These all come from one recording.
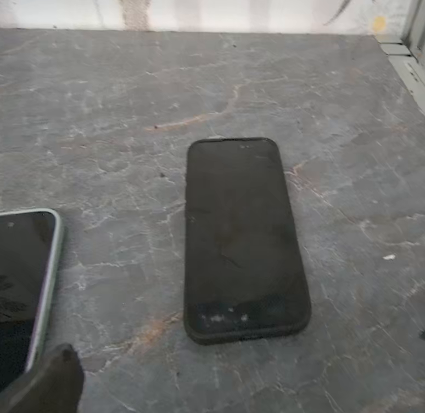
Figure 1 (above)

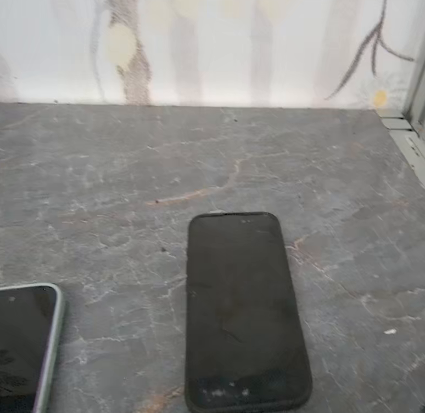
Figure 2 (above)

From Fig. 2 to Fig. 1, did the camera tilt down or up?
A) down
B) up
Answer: A
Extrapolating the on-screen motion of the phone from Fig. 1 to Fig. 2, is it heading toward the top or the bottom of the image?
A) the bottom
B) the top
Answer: A
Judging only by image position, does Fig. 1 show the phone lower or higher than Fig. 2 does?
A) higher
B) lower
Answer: A
